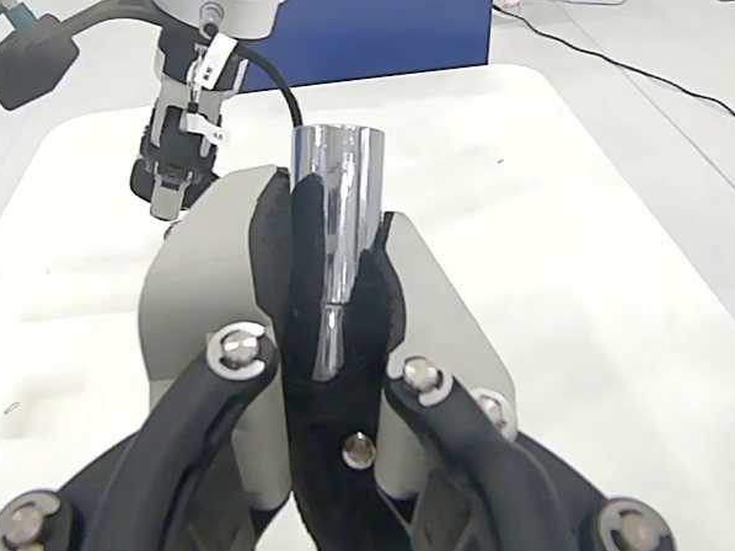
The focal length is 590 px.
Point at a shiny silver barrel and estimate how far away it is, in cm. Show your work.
Location: (342, 154)
Edges: (329, 377), (339, 125)
Apparent size = √((339 − 329)² + (377 − 125)²) = 252 px
True size ≈ 5.3 cm
Distance = focal length × true size ÷ apparent size = 590 × 5.3 ÷ 252 = 12.4 cm
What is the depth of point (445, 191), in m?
0.543
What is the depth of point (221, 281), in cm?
10.7
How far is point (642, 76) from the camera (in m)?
1.881
